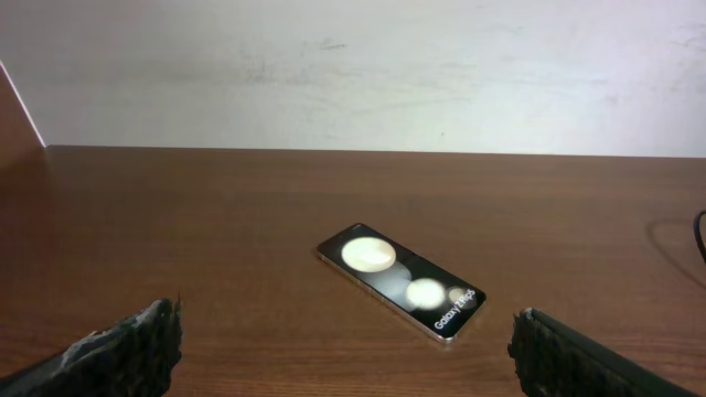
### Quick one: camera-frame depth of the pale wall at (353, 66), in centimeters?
55.5 cm

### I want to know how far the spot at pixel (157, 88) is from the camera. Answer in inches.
22.7 in

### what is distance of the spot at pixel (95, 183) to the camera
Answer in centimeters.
51.3 cm

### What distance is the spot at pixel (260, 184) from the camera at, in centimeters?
51.7 cm

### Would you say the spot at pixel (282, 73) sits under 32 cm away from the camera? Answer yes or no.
no

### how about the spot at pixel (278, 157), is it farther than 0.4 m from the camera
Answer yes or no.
yes

